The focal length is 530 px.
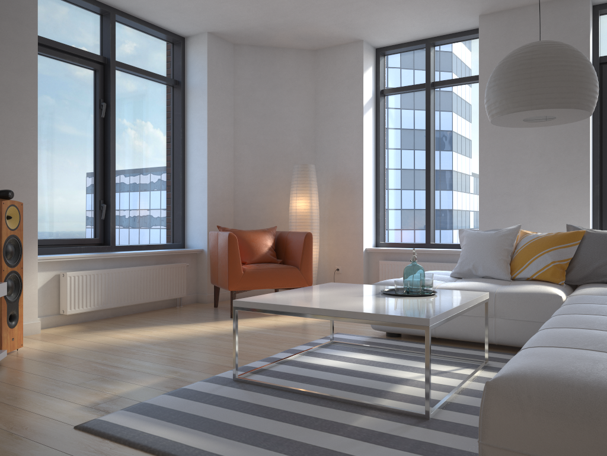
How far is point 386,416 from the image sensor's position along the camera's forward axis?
2295 millimetres

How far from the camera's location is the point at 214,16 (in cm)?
538

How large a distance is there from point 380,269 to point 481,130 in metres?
1.84

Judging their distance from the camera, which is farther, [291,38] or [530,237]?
[291,38]

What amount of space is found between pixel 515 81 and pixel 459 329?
1.70 m

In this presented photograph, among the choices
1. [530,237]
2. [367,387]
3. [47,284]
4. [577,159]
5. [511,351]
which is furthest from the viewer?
[577,159]

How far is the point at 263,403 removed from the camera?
2.46m

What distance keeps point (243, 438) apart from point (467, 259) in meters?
2.76

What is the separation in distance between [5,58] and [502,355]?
4132 mm

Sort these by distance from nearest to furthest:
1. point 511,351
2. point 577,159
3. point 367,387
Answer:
point 367,387, point 511,351, point 577,159

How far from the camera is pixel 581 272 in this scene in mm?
3823

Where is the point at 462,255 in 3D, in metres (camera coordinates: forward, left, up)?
(4.34, -1.31, -0.22)

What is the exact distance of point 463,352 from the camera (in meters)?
3.47

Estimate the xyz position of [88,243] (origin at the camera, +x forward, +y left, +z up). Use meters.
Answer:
(5.02, 2.06, -0.15)

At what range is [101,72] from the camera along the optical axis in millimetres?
5138

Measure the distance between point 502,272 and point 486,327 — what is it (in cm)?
102

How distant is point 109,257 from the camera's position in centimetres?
491

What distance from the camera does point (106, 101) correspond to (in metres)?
5.17

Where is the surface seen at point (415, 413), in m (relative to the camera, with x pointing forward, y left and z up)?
(2.29, -0.49, -0.81)

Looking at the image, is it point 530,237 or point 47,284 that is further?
point 47,284

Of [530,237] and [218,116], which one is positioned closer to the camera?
[530,237]

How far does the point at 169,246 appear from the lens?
5788 mm

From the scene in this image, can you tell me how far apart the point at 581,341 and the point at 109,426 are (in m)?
1.87
